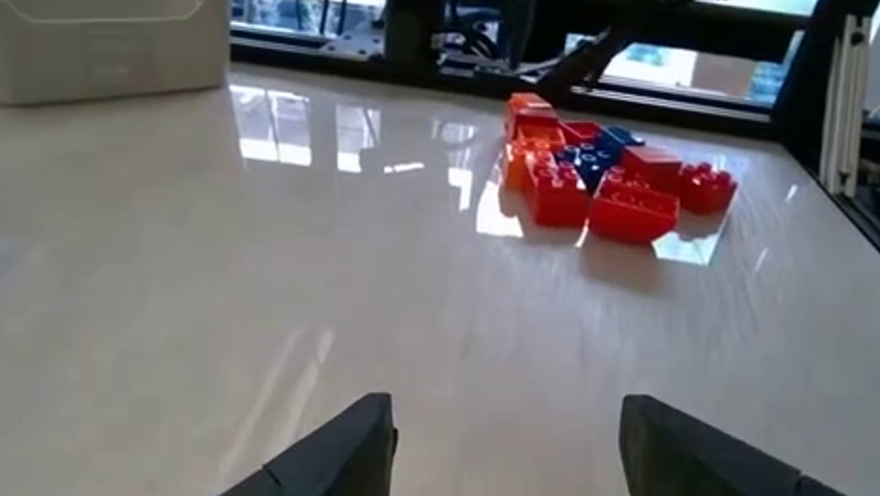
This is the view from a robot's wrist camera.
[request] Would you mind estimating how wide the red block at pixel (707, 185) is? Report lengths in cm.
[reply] That'd be about 3.9 cm.
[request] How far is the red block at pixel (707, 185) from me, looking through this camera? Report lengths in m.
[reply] Around 0.399 m.
